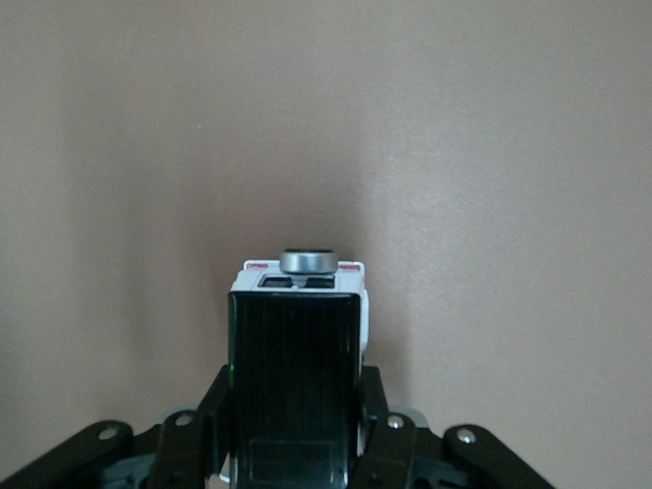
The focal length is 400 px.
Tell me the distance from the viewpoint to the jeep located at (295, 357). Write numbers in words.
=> Twelve centimetres
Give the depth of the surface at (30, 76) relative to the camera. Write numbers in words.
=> Seventeen centimetres
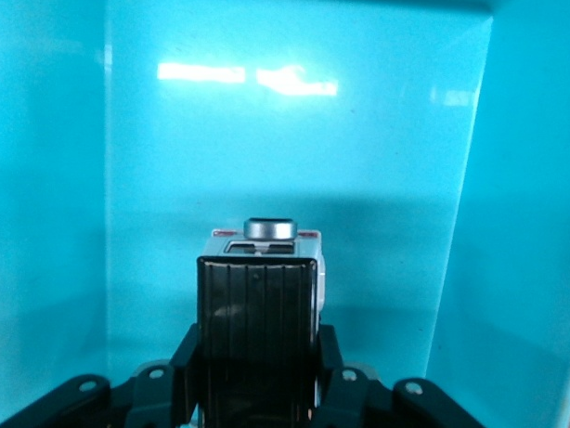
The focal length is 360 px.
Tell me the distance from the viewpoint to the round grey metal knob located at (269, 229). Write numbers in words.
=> Fourteen centimetres
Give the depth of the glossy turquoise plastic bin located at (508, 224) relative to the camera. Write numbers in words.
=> Seventeen centimetres
